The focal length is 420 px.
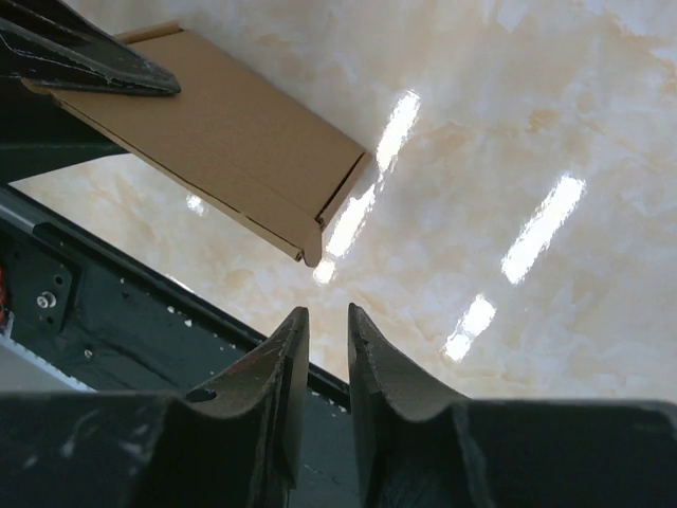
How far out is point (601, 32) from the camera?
0.661 feet

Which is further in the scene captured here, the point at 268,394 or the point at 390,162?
the point at 390,162

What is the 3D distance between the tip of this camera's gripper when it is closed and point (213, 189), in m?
0.07

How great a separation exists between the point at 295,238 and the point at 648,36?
197 millimetres

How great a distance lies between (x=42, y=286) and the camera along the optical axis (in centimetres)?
32.5

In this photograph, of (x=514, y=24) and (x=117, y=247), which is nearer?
(x=514, y=24)

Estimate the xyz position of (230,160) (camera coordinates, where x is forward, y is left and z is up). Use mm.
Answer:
(178, 47, 42)

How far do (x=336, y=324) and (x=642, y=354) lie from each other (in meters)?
0.19

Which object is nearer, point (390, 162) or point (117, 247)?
point (390, 162)

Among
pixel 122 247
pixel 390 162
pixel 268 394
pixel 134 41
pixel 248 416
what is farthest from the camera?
pixel 122 247

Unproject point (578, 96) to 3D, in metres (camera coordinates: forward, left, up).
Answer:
(0.212, -0.124, 0.083)

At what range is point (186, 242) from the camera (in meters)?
0.29

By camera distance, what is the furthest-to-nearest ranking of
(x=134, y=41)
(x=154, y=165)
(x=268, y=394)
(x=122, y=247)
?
(x=122, y=247), (x=134, y=41), (x=154, y=165), (x=268, y=394)

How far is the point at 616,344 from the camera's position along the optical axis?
0.25 metres

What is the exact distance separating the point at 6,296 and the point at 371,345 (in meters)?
0.37

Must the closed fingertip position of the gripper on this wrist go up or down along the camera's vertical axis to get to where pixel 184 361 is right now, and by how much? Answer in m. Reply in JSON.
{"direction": "down", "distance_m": 0.061}

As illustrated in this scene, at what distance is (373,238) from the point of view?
0.26 m

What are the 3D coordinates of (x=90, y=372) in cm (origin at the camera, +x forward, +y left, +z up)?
(34.5, 20.8, -9.6)

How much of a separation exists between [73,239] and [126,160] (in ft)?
0.28

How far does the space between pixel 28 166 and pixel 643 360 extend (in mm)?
339

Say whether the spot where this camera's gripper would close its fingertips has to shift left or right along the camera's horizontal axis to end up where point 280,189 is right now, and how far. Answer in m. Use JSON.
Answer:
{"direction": "left", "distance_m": 0.021}

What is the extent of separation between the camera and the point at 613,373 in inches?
9.96

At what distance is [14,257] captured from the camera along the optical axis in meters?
0.32

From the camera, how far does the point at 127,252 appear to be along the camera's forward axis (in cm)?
30.9

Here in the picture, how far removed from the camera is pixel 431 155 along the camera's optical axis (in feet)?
0.78

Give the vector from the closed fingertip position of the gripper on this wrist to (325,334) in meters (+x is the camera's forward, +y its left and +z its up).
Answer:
(0.143, 0.006, -0.034)
